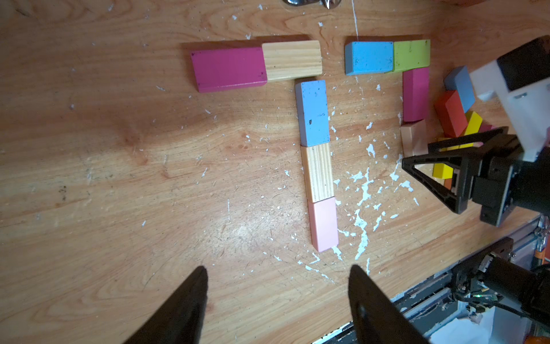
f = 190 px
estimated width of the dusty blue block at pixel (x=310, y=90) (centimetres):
3
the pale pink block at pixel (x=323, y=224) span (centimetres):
6
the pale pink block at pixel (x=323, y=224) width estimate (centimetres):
3
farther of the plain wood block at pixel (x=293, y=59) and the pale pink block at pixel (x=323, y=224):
pale pink block
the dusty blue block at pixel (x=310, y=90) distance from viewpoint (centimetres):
19
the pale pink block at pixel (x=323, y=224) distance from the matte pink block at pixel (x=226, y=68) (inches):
7
